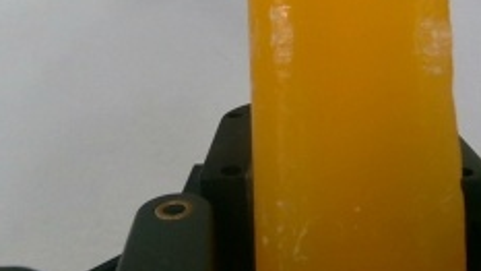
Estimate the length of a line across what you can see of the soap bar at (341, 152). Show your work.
Real size ≈ 3.4 cm
Opposite edges: (255, 155), (457, 149)
Apparent size = √((457 − 255)² + (155 − 149)²) = 202 px
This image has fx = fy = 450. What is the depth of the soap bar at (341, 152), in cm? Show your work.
Distance = focal length × real size / apparent size = 450 × 3.4 / 202 = 7.6 cm
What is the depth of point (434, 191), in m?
0.074
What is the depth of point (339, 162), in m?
0.074
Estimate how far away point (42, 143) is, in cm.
19.6
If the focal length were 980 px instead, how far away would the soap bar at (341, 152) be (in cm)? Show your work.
Distance = focal length × real size / apparent size = 980 × 3.4 / 202 = 16.5 cm
